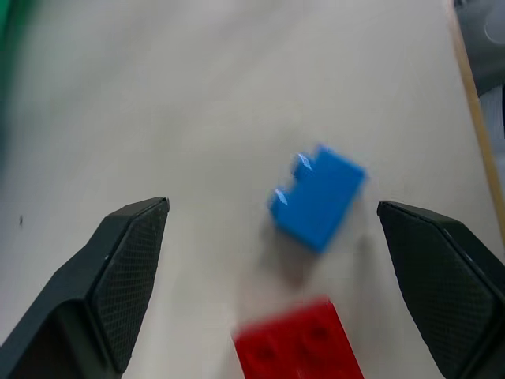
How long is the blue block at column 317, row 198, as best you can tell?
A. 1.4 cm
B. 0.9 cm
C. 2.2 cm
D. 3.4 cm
D. 3.4 cm

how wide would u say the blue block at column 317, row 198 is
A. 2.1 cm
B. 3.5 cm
A. 2.1 cm

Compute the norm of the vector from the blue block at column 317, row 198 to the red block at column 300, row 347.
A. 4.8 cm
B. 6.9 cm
A. 4.8 cm

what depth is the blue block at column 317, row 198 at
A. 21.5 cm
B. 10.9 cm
B. 10.9 cm

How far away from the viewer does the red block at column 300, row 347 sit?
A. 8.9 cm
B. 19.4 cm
A. 8.9 cm

